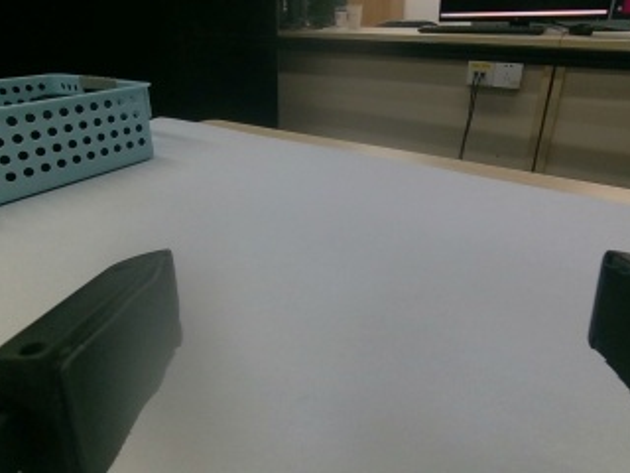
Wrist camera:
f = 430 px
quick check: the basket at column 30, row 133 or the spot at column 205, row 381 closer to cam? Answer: That's the spot at column 205, row 381.
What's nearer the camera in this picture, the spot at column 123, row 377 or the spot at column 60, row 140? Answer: The spot at column 123, row 377 is nearer the lens.
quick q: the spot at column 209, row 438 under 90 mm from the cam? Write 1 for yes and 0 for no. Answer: 0
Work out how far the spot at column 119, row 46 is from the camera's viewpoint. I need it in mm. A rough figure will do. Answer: Maybe 1071 mm.
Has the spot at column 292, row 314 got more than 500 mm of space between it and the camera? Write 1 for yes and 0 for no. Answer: 0
